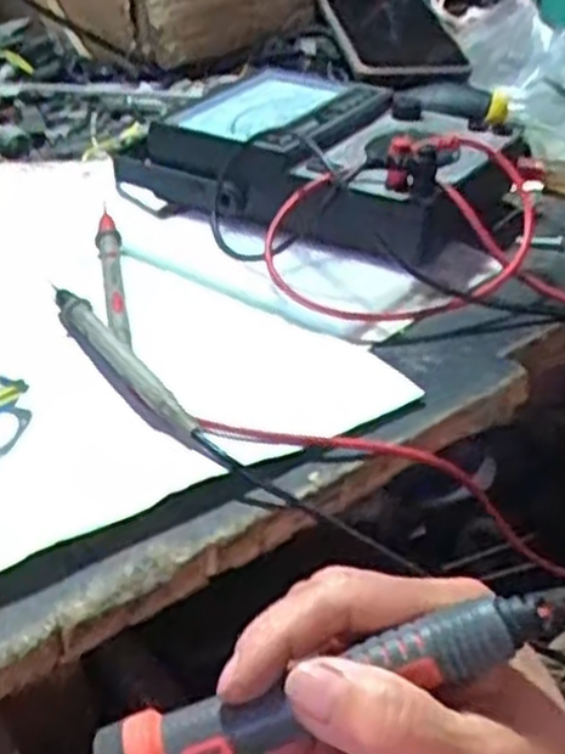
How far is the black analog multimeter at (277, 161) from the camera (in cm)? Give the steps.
Endpoints: (143, 141), (514, 230)
Actual size ≈ 19.7 cm
Apparent size = √((514 − 143)² + (230 − 141)²) = 382 px
Focal length ≈ 940 px
Distance = focal length × actual size ÷ apparent size = 940 × 19.7 ÷ 382 = 48.5 cm
